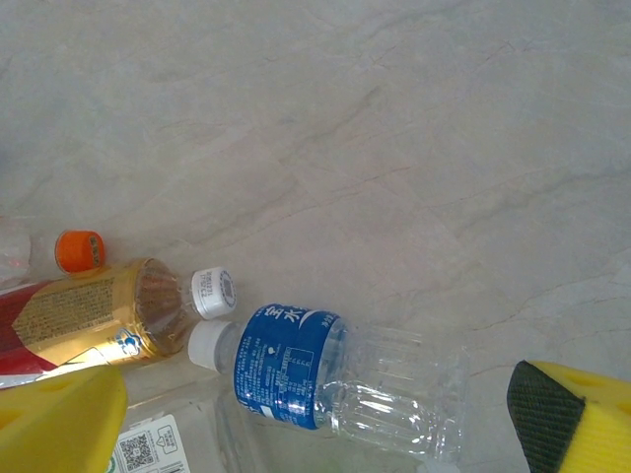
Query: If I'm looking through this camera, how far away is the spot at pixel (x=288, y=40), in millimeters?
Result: 320 millimeters
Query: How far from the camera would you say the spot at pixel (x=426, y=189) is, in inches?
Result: 10.6 inches
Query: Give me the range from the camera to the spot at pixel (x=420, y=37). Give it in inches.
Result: 11.8 inches
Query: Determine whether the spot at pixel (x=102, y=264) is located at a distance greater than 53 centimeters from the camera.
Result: nope
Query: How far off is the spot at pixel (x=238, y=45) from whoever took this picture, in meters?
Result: 0.328 meters
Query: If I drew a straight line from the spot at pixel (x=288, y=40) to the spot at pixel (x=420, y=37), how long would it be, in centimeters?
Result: 10.7 centimeters
